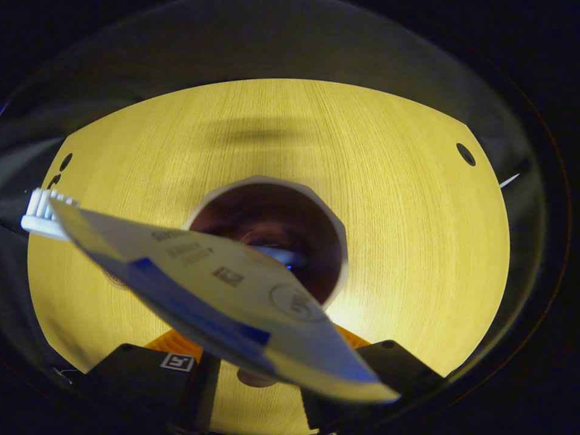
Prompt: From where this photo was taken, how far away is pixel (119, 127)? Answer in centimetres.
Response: 21.8cm

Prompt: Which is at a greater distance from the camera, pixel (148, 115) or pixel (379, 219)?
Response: pixel (148, 115)

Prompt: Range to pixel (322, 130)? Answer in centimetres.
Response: 22.1cm

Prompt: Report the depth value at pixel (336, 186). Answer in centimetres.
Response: 20.0cm

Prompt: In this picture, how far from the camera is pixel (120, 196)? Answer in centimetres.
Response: 18.3cm

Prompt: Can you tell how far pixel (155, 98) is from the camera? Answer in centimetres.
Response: 23.8cm

